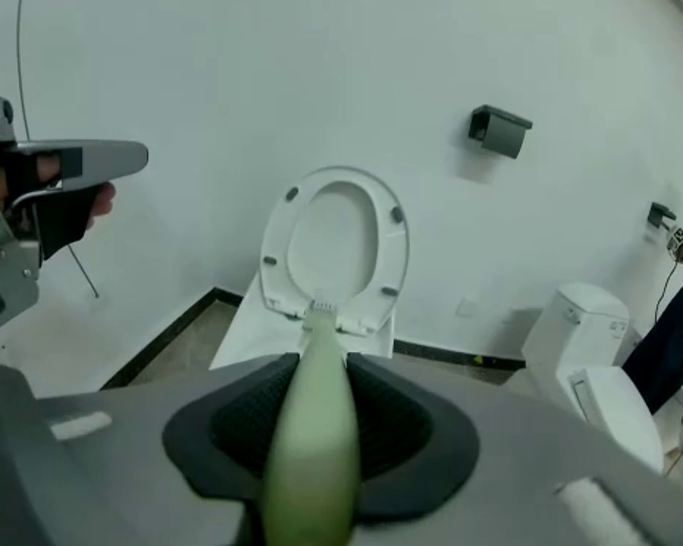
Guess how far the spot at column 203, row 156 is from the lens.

755mm.

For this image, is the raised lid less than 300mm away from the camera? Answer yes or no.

No.

